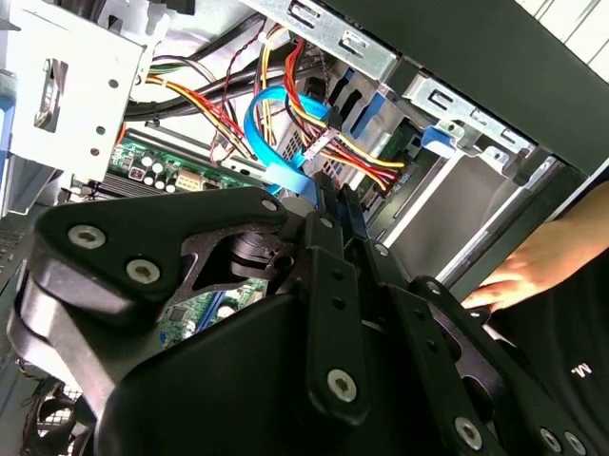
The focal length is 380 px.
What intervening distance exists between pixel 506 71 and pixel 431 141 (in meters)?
0.041

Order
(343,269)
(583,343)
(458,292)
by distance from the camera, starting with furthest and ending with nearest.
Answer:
(583,343) → (458,292) → (343,269)

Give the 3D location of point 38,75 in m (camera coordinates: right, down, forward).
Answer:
(-0.094, -0.053, 0.132)

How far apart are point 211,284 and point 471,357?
0.074 meters

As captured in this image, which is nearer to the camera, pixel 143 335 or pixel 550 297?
pixel 143 335

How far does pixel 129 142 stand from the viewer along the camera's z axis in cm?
29.8

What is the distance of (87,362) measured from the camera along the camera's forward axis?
0.065 metres

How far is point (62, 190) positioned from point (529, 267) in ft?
1.670

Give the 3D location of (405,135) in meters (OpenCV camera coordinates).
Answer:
(0.052, -0.047, 0.192)

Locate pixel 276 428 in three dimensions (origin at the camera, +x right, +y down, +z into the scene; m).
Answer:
(-0.004, 0.033, 0.061)

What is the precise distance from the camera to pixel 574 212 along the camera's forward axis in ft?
1.554

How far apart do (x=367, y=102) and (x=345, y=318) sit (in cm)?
17.2

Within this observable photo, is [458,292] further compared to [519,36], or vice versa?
[458,292]

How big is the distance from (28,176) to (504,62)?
8.71 inches

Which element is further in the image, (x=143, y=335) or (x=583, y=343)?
(x=583, y=343)

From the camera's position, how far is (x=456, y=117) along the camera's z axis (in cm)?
16.7

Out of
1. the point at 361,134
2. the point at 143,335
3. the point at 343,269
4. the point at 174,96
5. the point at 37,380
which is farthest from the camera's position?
the point at 37,380

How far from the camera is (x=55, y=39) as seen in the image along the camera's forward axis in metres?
0.126

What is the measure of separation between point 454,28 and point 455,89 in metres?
0.026

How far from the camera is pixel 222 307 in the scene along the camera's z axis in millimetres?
424

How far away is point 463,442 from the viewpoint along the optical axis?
0.064 meters

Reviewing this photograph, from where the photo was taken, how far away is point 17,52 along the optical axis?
0.416 ft

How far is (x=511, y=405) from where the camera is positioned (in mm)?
87
